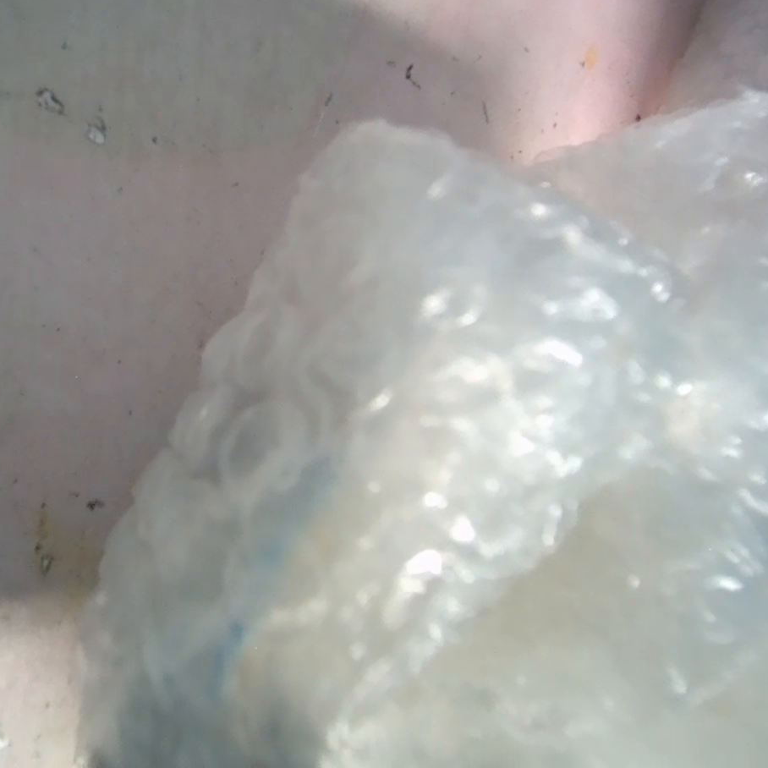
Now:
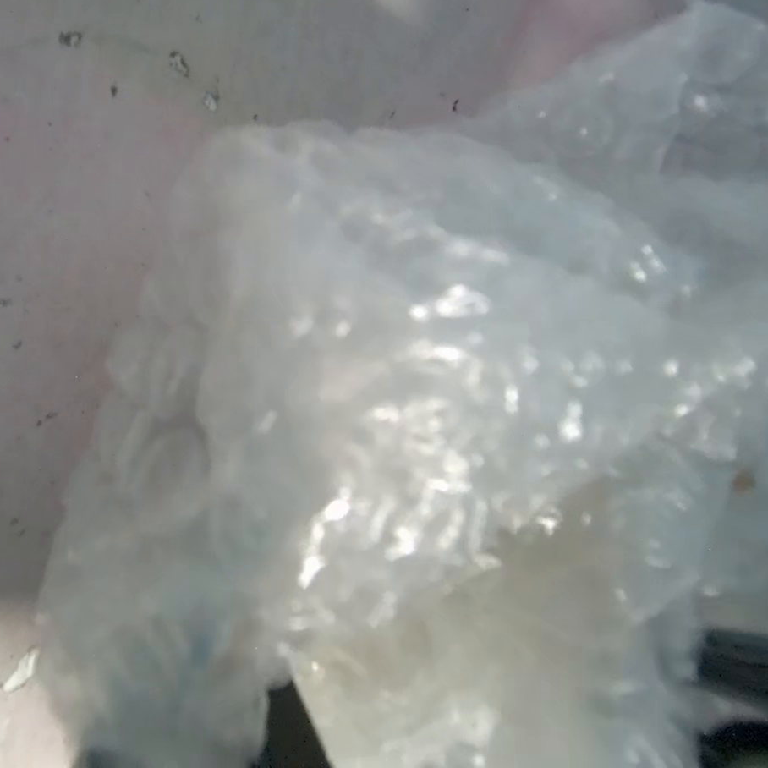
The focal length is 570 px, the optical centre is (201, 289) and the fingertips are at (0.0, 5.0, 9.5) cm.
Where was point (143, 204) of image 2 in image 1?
[32, 261]
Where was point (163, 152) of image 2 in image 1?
[47, 201]
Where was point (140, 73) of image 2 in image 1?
[4, 121]
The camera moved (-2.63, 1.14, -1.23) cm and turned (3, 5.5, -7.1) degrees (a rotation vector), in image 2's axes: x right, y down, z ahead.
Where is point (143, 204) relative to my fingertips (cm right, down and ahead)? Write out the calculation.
In image 1: (32, 261)
Lens distortion: small
With the camera's turn undone = (32, 261) rotated by (-3, -5.5, 7.1) degrees = (-26, 266)
Shift in x = -26 - 143 = -169 px
Pixels from centre = -26 - 201 = -227 px
Depth = (focal length * move right - pixels from centre * move ahead) / shift = (570 * (-2.63) - (-227) * (-1.23)) / (-169) = (-1499.1 - 279.21) / (-169) = -1778.31 / (-169) = 10.5 cm
Right of the camera = (x - centre x) * depth / focal length = (143 - 201) * 10.5 / 570 = -1.1 cm
Down from the camera = (y - centre y) * depth / focal length = (204 - 289) * 10.5 / 570 = -1.6 cm
Offset = (right, down, depth) - fingertips = (-1.1, -1.6, 10.5) - (0.0, 5.0, 9.5) = (-1.1, -6.6, 1.0) cm
Between the fingers? no
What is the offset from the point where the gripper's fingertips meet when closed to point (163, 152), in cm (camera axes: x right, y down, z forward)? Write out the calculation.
In image 1: (47, 201)
Lens distortion: small
With the camera's turn undone = (47, 201) rotated by (-3, -5.5, 7.1) degrees = (-1, 207)
Shift in x = -1 - 163 = -164 px
Pixels from centre = -1 - 201 = -202 px
Depth = (focal length * move right - pixels from centre * move ahead) / shift = (570 * (-2.63) - (-202) * (-1.23)) / (-164) = (-1499.1 - 248.46) / (-164) = -1747.56 / (-164) = 10.7 cm
Right of the camera ~ -0.7 cm
Down from the camera ~ -2.4 cm
Offset = (right, down, depth) - fingertips = (-0.7, -2.4, 10.7) - (0.0, 5.0, 9.5) = (-0.7, -7.4, 1.2) cm
Between the fingers? no
